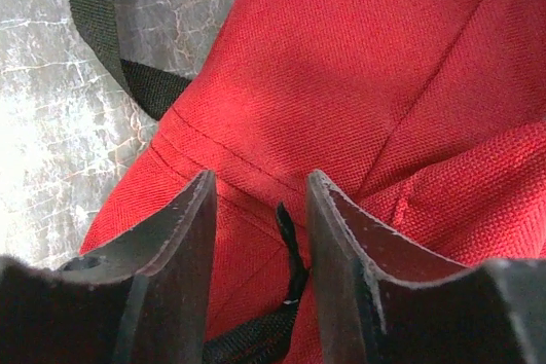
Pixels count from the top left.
Give the along-axis distance from the fingertip plane to the red fabric at 400,51. Give it in cm. Tell me briefly.
That'd be 2.8 centimeters.
The red fabric at 400,51 sideways from the fingers: how far, in cm? Tell me briefly.
Close to 4.5 centimeters to the right.
